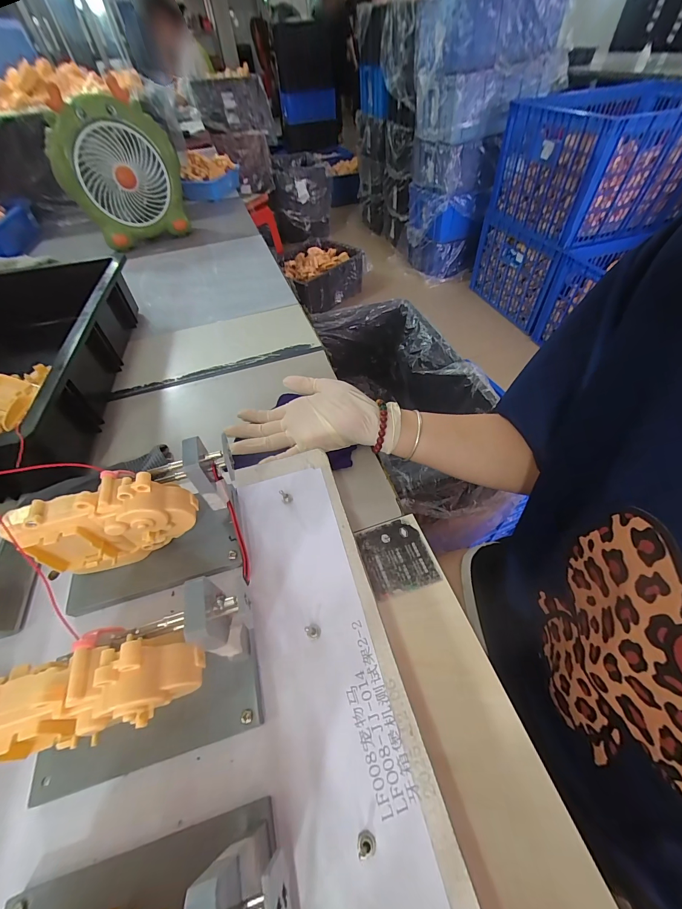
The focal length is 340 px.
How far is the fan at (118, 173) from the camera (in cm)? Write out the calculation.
Edges: (106, 75), (153, 239)
Actual size ≈ 40.1 cm
Size in pixels = sqrt((153 - 106)^2 + (239 - 75)^2) = 171 px
Distance from the camera = focal length * actual size / size in pixels = 340 * 40.1 / 171 = 79.7 cm
